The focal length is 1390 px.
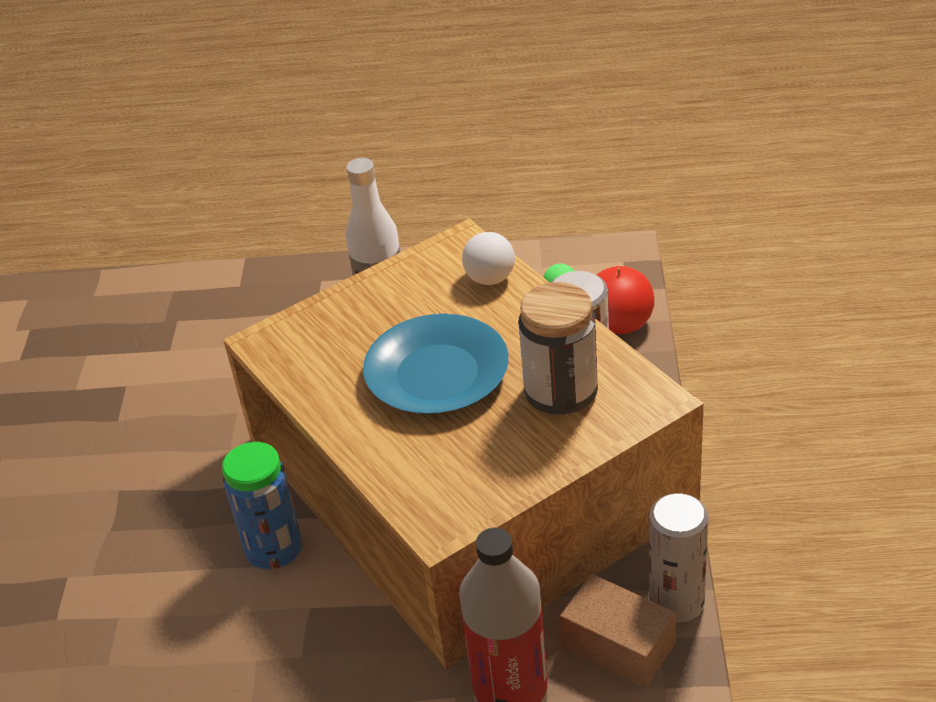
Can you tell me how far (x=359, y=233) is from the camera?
5.216 feet

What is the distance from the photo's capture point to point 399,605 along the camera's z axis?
53.86 inches

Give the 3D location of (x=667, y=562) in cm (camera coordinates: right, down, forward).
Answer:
(18.3, 19.4, 127.8)

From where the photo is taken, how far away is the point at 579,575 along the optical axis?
4.508 feet

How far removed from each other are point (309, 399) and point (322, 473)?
0.14m

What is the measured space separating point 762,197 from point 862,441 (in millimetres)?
736

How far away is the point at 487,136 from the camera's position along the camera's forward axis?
3.25m

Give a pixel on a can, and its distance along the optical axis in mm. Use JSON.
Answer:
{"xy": [678, 555], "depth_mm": 1267}

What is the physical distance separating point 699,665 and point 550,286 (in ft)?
1.25

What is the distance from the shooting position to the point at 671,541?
1256mm

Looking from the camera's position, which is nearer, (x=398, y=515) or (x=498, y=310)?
(x=398, y=515)

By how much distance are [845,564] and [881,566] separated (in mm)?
56

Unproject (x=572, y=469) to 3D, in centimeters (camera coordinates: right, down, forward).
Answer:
(9.7, 11.0, 129.3)

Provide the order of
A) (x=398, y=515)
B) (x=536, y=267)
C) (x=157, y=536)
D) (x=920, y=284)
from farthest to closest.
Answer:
(x=920, y=284) → (x=536, y=267) → (x=157, y=536) → (x=398, y=515)

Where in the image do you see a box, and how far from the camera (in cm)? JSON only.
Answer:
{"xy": [618, 630], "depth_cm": 128.0}

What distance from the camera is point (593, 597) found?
1.31 metres

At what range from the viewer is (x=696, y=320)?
8.907 feet

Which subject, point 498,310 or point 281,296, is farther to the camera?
point 281,296

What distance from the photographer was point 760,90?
329.9cm
